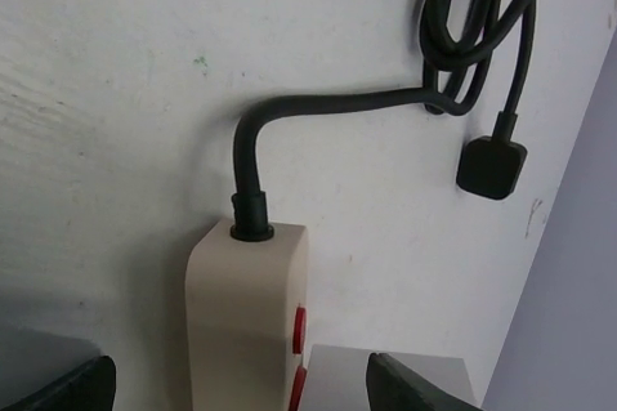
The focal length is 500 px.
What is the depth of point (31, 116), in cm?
11.3
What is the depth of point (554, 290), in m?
0.645
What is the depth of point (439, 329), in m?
0.391
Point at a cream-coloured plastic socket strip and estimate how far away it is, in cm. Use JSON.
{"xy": [244, 287], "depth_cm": 13.1}
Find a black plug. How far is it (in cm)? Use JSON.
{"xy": [493, 160], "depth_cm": 31.4}
